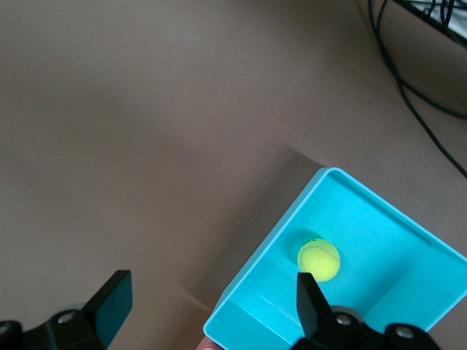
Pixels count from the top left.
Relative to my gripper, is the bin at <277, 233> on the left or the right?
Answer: right
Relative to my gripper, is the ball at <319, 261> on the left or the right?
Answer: right
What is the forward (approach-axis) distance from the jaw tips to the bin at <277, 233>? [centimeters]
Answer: 21.6
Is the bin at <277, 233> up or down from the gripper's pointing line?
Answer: down
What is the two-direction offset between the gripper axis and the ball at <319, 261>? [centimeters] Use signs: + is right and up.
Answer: 13.7, -9.5
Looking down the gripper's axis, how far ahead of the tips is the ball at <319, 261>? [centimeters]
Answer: 24.2
